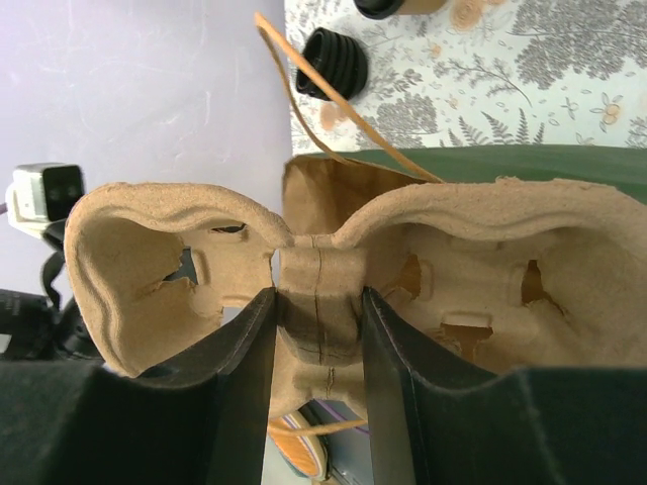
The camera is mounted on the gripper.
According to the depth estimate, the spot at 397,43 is 51 centimetres from the camera.
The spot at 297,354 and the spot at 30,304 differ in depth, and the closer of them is the spot at 297,354.
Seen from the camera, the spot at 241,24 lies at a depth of 69 centimetres.
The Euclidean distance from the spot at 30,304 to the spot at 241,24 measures 59 centimetres.
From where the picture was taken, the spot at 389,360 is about 9 centimetres away.
